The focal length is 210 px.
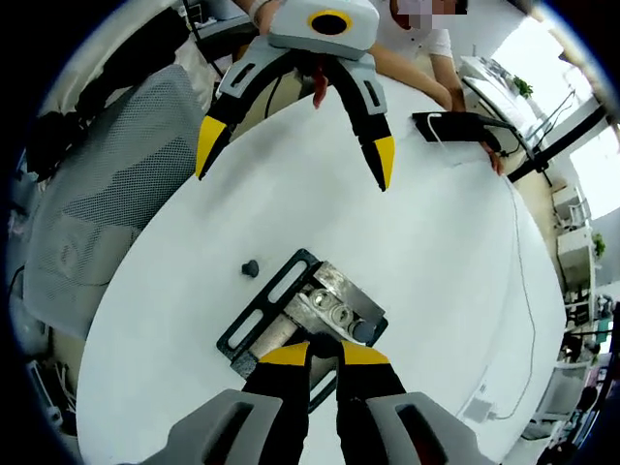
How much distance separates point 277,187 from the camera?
0.24m

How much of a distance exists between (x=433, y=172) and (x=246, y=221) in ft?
0.99

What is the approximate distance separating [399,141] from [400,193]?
0.11 m

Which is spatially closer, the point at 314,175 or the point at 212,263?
the point at 212,263

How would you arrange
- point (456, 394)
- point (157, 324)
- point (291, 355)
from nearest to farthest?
point (291, 355) < point (157, 324) < point (456, 394)

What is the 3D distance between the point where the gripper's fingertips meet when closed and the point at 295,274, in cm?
10.6

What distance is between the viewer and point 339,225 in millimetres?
245

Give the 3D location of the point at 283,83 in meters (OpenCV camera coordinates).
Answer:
(-0.286, -1.284, 1.235)

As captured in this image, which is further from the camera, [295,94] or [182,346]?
[295,94]

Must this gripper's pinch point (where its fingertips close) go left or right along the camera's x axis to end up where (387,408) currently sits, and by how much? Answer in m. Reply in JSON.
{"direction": "right", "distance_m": 0.017}

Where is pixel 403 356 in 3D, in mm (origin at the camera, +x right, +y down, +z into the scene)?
(107, 141, 218)

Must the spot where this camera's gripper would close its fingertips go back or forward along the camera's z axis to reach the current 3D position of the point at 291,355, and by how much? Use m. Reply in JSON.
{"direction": "back", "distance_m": 0.040}

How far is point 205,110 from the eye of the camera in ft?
0.73

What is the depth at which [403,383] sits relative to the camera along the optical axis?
0.689 feet

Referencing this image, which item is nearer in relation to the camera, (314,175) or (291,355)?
(291,355)

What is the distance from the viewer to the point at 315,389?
7.50 inches

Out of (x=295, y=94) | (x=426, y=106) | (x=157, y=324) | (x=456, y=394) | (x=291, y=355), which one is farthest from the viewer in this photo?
(x=295, y=94)

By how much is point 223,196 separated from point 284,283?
0.13 m

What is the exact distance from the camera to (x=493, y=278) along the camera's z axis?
269 mm

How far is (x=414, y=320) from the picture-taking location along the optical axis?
0.23 meters

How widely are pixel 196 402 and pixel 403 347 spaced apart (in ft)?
0.90

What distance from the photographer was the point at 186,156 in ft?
0.77

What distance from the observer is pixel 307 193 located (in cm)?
24.9

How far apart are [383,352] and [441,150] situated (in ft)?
1.19

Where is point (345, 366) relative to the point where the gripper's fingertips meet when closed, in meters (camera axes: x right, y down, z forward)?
(0.007, -0.009, -0.046)

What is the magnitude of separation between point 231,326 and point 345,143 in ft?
0.94

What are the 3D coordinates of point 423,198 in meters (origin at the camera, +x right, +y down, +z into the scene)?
(0.157, -0.072, 0.276)
